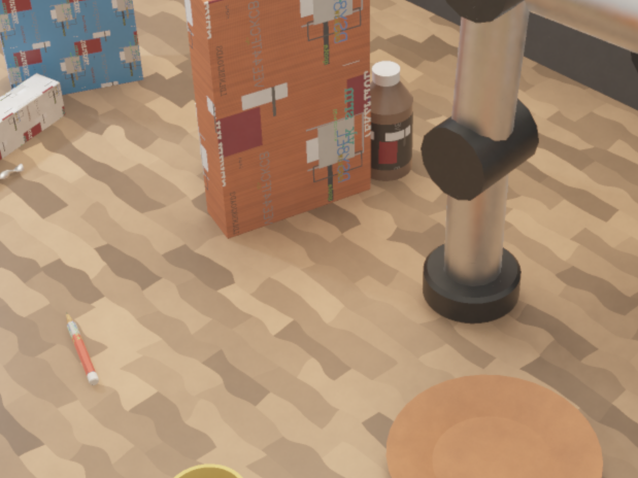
### What is the depth value of the bottle seen at (390, 124)?
139 centimetres

### The point at (559, 473) vs the point at (592, 232), which is nearer the lens?
the point at (559, 473)

### Using depth, how far is the bottle seen at (390, 124) from the pencil seen at (81, 351)?
41 centimetres

### Depth estimate for the point at (410, 397), please.
118 centimetres

### For this image, determine the depth of the point at (417, 159).
147 centimetres

